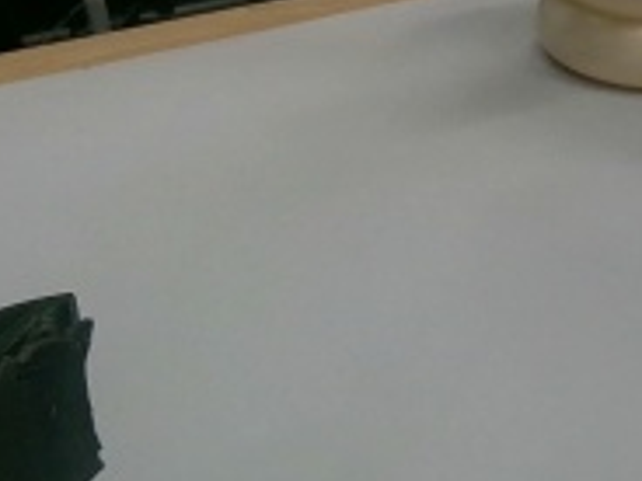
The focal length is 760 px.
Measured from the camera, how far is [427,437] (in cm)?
19.3

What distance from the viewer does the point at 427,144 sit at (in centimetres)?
31.6

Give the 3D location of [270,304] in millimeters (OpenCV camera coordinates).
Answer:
(-15, 21, 241)

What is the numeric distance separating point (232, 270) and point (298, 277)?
0.075 feet

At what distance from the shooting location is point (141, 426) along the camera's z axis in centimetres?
20.4

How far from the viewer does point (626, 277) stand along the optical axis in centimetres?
23.8

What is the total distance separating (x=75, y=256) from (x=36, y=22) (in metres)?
1.643

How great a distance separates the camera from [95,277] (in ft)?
0.847

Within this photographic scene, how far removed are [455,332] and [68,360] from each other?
156 millimetres

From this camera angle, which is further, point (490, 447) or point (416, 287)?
point (416, 287)

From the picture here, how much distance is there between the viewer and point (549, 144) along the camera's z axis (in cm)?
31.0

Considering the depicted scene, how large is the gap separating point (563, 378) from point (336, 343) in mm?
66

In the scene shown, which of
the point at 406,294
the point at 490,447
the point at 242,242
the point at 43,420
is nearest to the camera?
the point at 43,420

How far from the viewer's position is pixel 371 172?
0.990ft

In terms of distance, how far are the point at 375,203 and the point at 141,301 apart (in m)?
0.092

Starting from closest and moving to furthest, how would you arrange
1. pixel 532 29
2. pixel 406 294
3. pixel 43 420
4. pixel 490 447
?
pixel 43 420 < pixel 490 447 < pixel 406 294 < pixel 532 29

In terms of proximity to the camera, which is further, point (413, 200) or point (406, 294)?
point (413, 200)

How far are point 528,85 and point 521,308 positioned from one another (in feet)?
0.531

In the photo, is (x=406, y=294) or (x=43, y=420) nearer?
(x=43, y=420)

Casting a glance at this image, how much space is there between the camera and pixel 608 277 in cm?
23.9

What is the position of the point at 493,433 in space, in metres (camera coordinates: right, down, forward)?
(0.045, 0.051, 0.191)

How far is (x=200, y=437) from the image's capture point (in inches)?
7.84

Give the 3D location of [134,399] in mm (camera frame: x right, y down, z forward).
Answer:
(-51, 44, 212)
